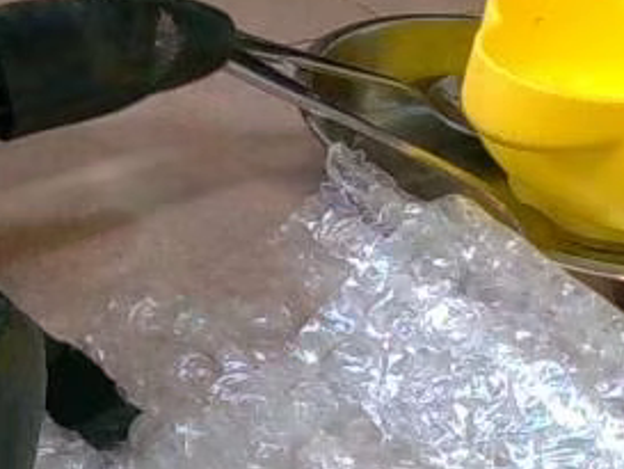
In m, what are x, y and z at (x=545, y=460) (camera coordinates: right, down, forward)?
(0.040, 0.039, 0.156)

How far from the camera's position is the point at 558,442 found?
6.25 inches

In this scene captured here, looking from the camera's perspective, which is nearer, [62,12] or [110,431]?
[110,431]

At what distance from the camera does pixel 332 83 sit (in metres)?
0.302

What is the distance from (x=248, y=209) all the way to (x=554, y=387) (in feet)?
0.428

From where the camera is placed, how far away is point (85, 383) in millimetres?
193

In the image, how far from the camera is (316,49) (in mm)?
313

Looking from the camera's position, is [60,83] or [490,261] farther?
[60,83]

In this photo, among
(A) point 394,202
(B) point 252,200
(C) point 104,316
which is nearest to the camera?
(A) point 394,202

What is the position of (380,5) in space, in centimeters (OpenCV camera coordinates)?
(3.1, -10.5, 43.4)

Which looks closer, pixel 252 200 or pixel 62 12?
pixel 62 12

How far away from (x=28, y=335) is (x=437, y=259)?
0.108m

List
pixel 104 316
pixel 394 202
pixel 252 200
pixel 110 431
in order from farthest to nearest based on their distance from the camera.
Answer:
1. pixel 252 200
2. pixel 104 316
3. pixel 394 202
4. pixel 110 431

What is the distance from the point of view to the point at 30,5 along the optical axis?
0.727ft

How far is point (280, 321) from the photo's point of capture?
0.610 feet

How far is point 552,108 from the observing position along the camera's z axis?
0.768ft

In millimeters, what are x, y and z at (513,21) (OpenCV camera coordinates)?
(64, -67, 301)

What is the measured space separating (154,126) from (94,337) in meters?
0.111

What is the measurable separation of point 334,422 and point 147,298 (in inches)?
3.29

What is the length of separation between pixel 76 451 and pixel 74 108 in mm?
88

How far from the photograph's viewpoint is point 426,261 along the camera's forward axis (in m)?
0.191

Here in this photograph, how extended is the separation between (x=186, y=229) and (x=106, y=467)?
106mm

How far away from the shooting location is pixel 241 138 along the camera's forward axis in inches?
12.31
